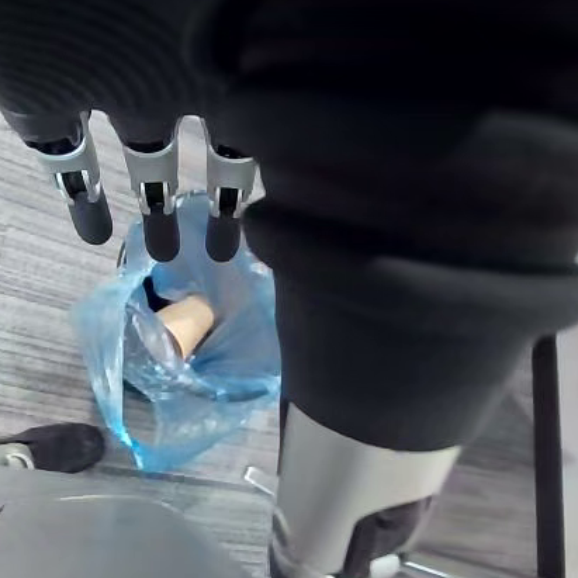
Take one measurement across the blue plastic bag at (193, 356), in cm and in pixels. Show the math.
True span ≈ 20.6 cm
Endpoints: (125, 245), (237, 428)
Span in pixels = √((237 - 125)² + (428 - 245)²) = 215 px
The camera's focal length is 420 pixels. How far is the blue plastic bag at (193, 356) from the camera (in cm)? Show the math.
Distance = focal length × true span / span in pixels = 420 × 20.6 / 215 = 40.2 cm
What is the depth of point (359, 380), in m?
0.07
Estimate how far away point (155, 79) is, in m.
0.06
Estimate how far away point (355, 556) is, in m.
0.10
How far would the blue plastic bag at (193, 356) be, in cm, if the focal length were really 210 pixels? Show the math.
Distance = focal length × true span / span in pixels = 210 × 20.6 / 215 = 20.1 cm
